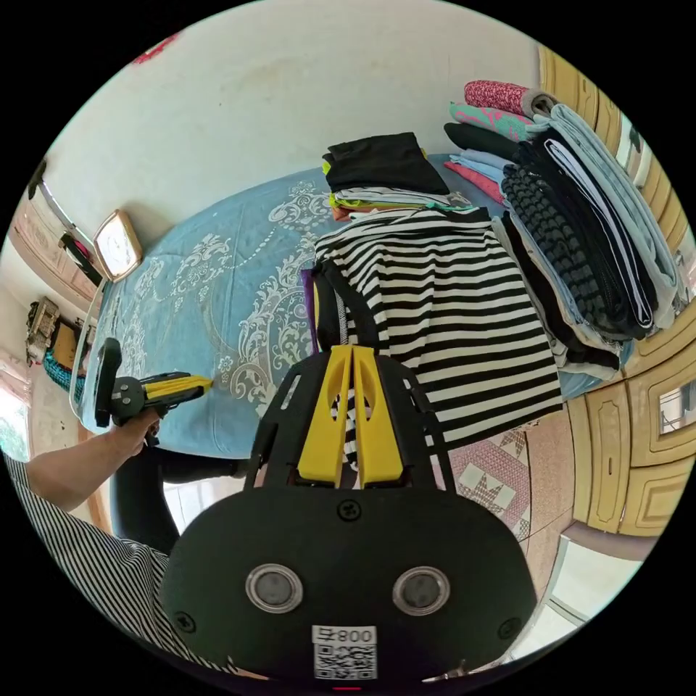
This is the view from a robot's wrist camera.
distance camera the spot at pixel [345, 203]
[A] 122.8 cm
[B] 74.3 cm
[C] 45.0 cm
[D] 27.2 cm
[C] 45.0 cm

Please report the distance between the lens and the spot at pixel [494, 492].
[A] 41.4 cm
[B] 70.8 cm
[B] 70.8 cm

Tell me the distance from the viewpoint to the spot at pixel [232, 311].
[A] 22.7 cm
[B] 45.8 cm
[B] 45.8 cm

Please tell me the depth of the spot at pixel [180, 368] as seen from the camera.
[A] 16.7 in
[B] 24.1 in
[A] 16.7 in

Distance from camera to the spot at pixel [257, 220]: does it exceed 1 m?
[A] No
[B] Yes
[A] No

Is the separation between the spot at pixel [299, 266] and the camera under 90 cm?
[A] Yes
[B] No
[A] Yes

